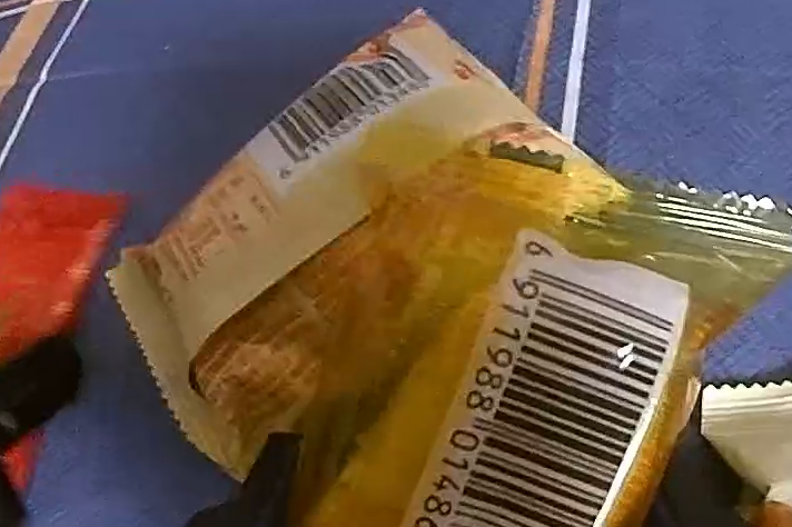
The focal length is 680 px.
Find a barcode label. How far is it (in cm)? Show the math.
Location: (560, 388)
Edge pixels: (458, 401), (628, 470)
Size in pixels = √((628 - 458)² + (470 - 401)²) = 183 px
Real size ≈ 2.5 cm
Distance from the camera = focal length · real size / size in pixels = 680 · 2.5 / 183 = 9.3 cm
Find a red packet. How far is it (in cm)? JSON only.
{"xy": [41, 242], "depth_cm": 17.8}
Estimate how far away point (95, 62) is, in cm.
21.6
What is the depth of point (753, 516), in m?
0.097
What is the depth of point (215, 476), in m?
0.142
